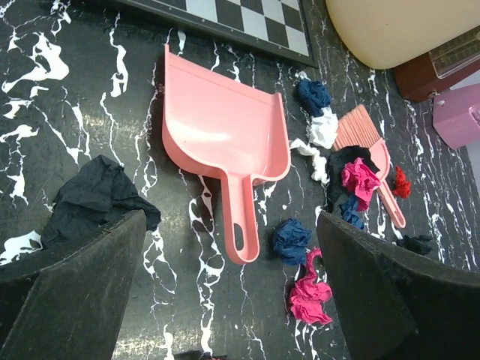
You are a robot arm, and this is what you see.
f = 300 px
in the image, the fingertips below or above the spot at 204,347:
above
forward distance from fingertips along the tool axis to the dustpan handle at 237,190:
8 centimeters
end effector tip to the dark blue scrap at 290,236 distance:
16 centimeters
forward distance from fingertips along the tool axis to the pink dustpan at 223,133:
15 centimeters
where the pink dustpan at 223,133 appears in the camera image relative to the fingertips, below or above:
above
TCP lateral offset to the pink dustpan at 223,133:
1 centimeter left
